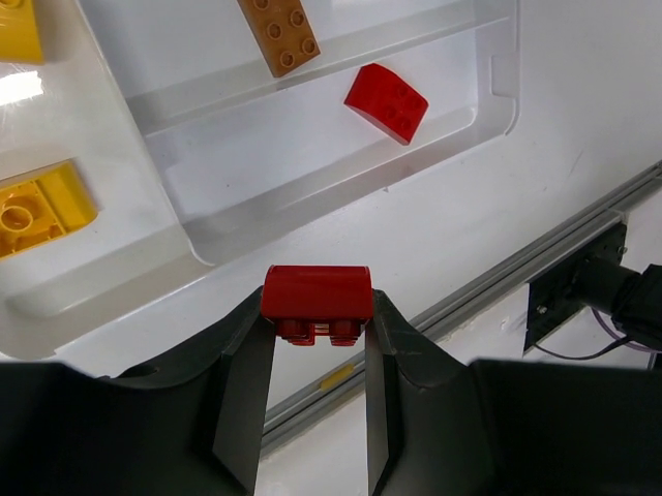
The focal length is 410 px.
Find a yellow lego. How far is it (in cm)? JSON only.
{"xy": [47, 204], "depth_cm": 19.6}
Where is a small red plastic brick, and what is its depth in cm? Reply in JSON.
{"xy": [380, 95], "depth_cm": 27.1}
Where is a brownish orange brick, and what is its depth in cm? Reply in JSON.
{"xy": [283, 35], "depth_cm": 23.3}
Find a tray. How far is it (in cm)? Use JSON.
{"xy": [259, 154], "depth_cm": 26.2}
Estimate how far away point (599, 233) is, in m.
0.526
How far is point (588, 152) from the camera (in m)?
0.459
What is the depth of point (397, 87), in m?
0.273
